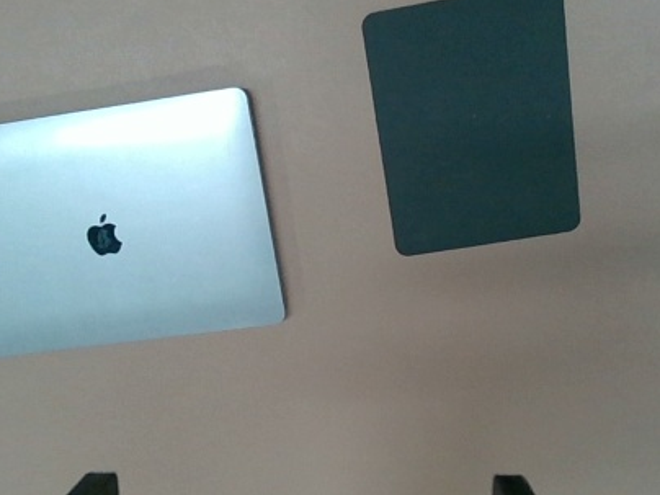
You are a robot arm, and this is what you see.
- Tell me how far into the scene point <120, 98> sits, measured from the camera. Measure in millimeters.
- Around 552 millimeters.
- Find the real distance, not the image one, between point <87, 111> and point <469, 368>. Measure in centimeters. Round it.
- Around 41 centimeters.
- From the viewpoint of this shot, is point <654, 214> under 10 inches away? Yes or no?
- No.
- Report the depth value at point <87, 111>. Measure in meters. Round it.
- Around 0.55 meters.
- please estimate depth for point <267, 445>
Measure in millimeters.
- Around 625 millimeters.
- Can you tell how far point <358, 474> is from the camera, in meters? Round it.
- Around 0.63 meters.
